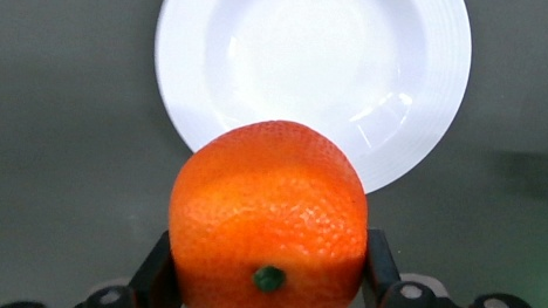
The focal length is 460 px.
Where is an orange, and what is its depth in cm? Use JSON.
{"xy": [269, 204], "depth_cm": 12.3}
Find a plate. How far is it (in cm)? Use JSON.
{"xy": [316, 14], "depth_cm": 33.0}
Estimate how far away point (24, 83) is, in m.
0.346
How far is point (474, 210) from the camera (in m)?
0.403
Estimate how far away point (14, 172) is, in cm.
37.1
